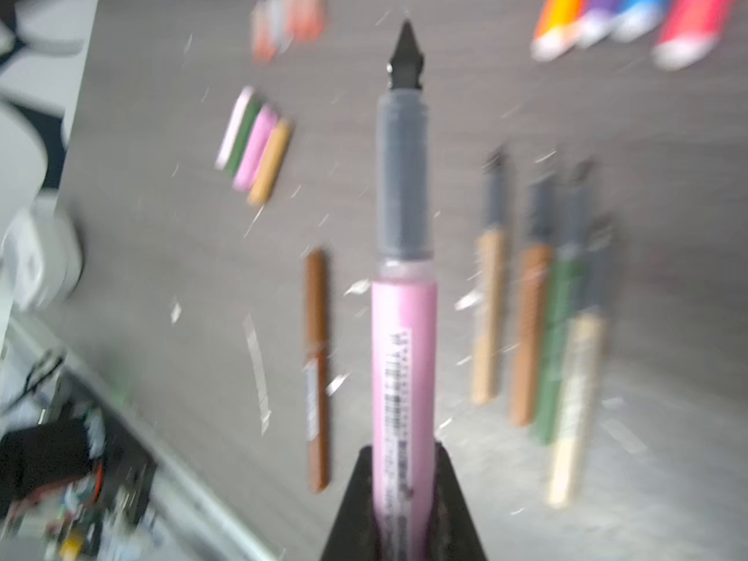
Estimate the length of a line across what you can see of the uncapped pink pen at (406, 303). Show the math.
Actual span ≈ 1.3 cm
Edge pixels: (371, 303), (436, 303)
Apparent span = 436 - 371 = 65 px
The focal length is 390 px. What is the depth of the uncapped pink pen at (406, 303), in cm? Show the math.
Depth = focal length * actual span / apparent span = 390 * 1.3 / 65 = 7.8 cm
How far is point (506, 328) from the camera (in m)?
0.199
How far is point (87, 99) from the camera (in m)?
0.500
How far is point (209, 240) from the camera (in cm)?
33.6
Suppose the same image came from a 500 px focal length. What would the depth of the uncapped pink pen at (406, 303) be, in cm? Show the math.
Depth = focal length * actual span / apparent span = 500 * 1.3 / 65 = 10.0 cm
